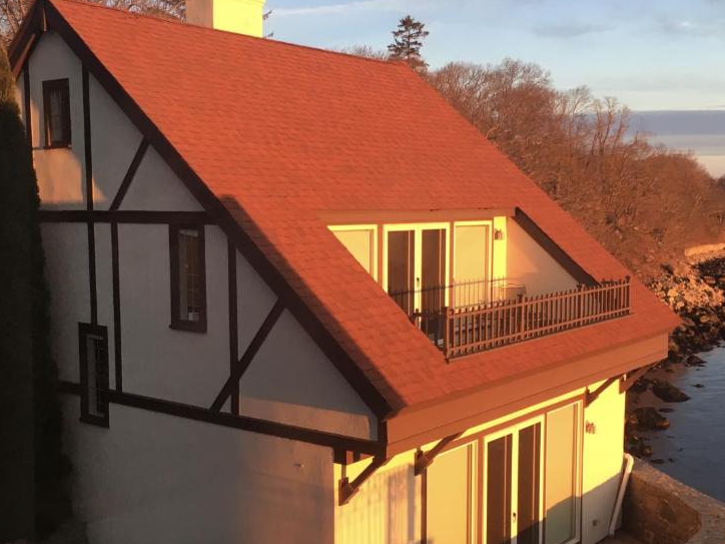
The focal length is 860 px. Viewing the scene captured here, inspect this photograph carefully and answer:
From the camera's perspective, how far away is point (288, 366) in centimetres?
864

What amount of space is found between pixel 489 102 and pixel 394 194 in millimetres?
38706

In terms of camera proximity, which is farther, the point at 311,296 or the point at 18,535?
the point at 18,535

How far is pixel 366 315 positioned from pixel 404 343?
472 mm

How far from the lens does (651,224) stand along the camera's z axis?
191ft

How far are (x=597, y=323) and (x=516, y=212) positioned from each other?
240cm

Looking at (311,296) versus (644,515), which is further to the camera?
(644,515)

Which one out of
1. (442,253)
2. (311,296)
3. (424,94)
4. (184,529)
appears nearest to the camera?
(311,296)

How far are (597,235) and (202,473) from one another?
3559 centimetres

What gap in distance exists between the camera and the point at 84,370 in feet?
37.2

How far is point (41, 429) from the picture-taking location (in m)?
11.3

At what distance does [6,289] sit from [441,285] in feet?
19.2

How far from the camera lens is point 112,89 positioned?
407 inches

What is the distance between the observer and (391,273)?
11626 mm

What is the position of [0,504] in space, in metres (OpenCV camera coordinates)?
(-4.64, 2.98, 10.88)

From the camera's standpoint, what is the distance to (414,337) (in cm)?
875

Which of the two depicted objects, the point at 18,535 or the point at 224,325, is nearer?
the point at 224,325

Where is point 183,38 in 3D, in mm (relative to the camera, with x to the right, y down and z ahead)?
(-2530, -3296, 12298)

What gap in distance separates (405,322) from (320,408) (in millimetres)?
1274

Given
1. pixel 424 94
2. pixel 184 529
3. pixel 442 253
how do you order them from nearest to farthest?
pixel 184 529 < pixel 442 253 < pixel 424 94

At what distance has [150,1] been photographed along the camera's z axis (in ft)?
103

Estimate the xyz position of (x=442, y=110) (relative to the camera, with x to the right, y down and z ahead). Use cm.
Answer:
(142, -287, 1554)

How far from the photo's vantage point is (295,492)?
8.69 m
